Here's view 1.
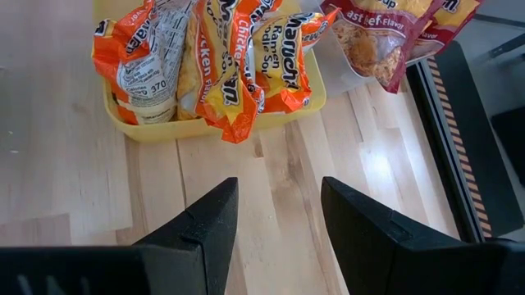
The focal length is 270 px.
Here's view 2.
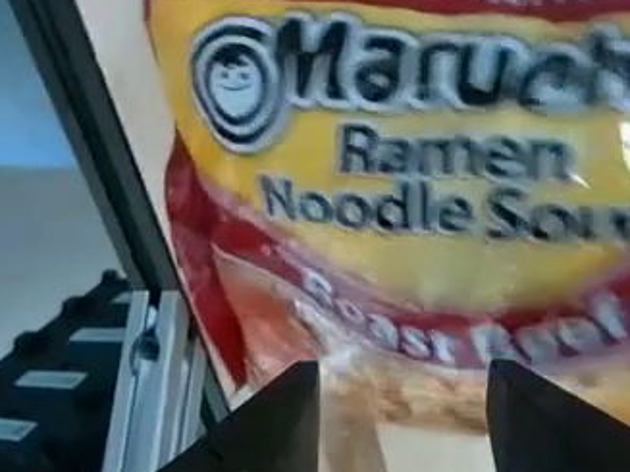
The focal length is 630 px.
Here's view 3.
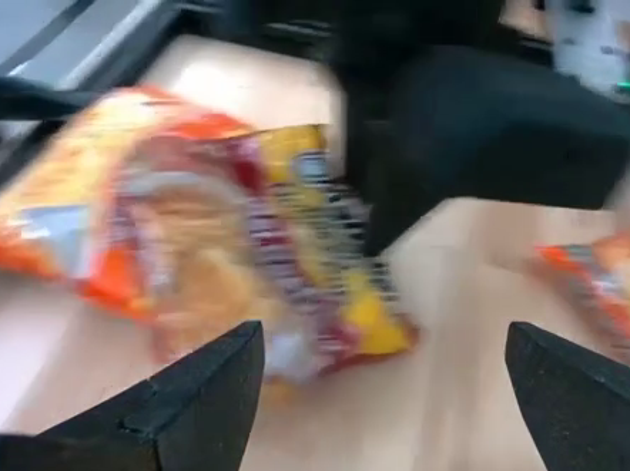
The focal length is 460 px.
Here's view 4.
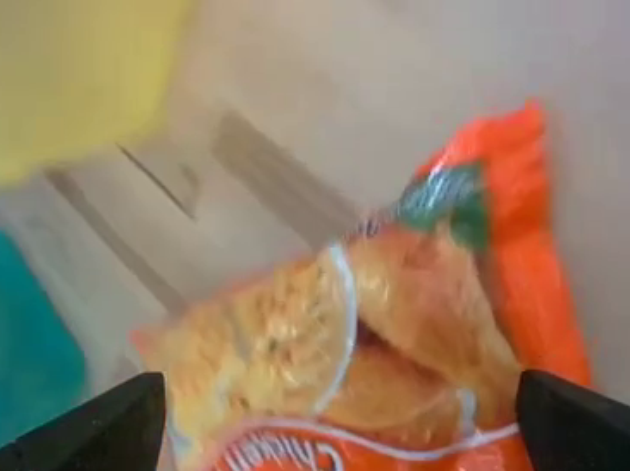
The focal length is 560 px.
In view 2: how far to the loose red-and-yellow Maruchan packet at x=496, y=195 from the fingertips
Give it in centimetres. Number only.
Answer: 4.3
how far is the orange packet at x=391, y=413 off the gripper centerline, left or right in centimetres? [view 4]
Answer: 0.8 right
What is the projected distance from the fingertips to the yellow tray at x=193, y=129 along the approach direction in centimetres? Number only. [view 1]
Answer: 11.7
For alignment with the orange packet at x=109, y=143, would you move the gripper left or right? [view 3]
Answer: left
